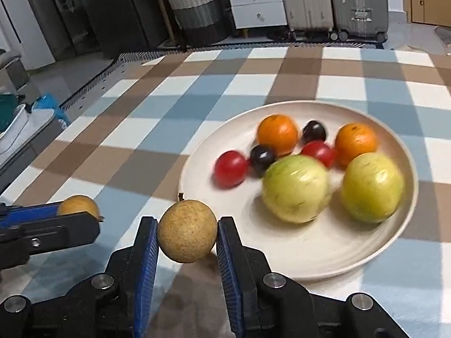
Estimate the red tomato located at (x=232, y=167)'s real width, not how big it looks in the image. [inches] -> 1.5 inches
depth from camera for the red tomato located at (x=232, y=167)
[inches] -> 10.9 inches
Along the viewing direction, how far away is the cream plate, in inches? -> 8.2 inches
